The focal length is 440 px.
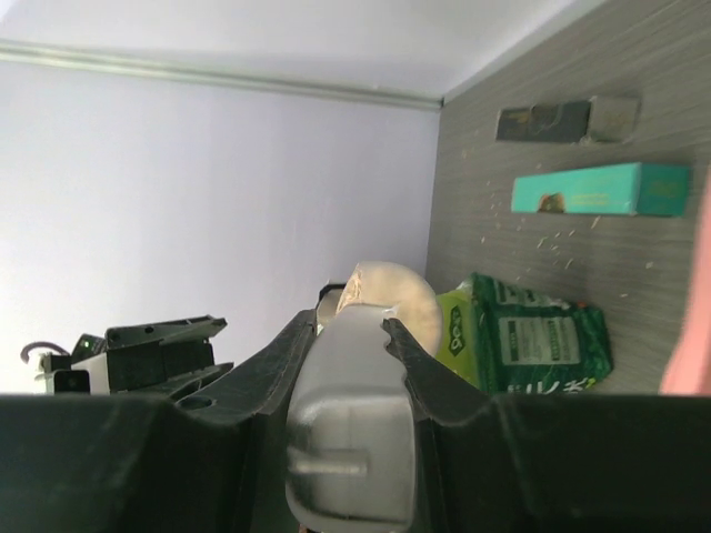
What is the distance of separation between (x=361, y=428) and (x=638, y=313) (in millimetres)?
389

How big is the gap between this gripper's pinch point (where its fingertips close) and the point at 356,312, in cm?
0.7

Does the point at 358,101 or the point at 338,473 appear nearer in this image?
the point at 338,473

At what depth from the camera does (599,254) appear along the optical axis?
43.2 centimetres

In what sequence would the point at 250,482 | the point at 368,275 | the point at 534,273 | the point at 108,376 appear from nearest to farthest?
the point at 250,482 < the point at 368,275 < the point at 108,376 < the point at 534,273

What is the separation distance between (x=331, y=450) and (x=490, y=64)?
76.9cm

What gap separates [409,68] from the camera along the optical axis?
81.2cm

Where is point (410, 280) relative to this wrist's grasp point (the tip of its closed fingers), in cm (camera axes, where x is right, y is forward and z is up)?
(2.6, 4.0, 1.2)

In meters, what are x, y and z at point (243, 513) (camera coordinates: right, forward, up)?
(-0.017, 0.063, -0.036)

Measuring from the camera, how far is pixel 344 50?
751mm

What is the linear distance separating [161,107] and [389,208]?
0.537 metres

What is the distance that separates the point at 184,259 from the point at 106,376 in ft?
1.905

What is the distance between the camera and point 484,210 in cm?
69.7

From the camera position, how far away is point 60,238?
91.3 centimetres

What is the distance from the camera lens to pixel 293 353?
0.102m

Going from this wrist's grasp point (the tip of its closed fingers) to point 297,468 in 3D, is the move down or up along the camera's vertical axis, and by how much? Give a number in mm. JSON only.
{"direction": "down", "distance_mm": 19}

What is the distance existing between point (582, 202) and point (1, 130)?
1.048m

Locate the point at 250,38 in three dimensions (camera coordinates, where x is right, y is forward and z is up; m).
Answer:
(-0.180, 0.727, 0.384)

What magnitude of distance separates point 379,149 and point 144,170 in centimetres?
51.3

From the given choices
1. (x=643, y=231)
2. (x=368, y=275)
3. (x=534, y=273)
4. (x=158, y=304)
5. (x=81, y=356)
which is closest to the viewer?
(x=368, y=275)

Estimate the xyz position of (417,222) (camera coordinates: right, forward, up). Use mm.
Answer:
(142, 1033, 103)

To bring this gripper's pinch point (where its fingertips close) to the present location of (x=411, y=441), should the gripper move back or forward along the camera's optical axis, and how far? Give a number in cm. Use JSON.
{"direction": "back", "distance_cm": 8.1}

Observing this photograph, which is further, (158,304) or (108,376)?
(158,304)

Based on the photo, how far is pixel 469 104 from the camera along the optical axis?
2.582ft

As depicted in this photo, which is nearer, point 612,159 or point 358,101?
point 612,159

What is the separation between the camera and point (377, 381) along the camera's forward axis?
0.089 m

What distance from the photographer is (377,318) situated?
14.5 centimetres
